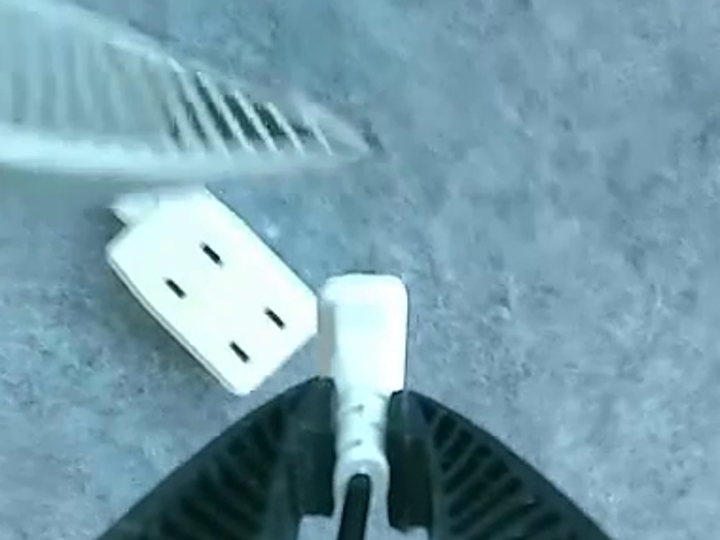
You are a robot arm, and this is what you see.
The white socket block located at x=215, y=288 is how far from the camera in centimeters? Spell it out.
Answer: twenty-one centimetres
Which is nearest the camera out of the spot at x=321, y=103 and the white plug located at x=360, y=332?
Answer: the white plug located at x=360, y=332
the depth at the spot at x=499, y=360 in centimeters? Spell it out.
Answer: twenty-three centimetres
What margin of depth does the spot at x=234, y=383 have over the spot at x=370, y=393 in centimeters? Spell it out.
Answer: eight centimetres
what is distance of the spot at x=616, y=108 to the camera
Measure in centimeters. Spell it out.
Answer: twenty-two centimetres
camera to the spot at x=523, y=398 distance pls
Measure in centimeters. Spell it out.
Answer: twenty-three centimetres
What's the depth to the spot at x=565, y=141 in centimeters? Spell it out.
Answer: twenty-two centimetres
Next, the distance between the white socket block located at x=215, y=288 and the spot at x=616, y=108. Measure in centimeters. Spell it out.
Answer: eleven centimetres
